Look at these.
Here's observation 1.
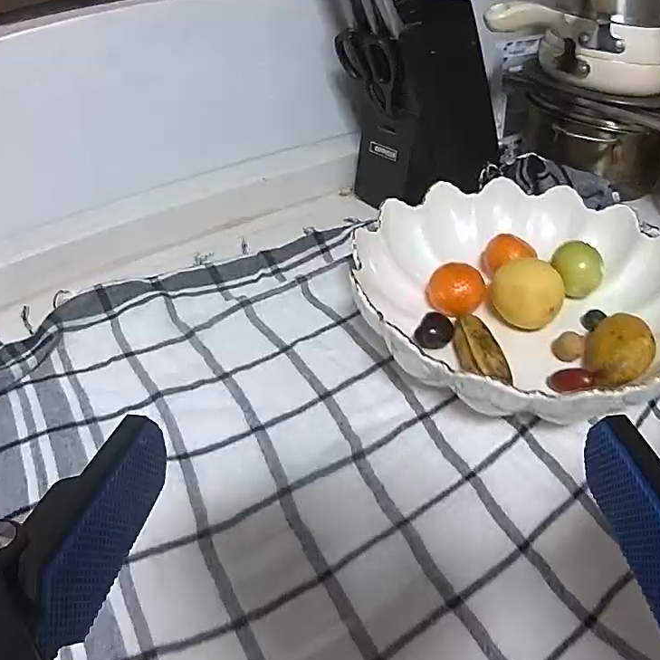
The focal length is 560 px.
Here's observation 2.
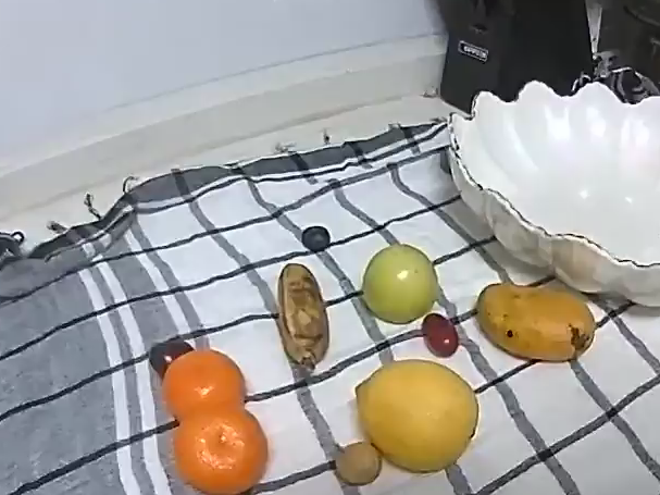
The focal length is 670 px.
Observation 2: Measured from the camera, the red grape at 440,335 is 404 mm away.
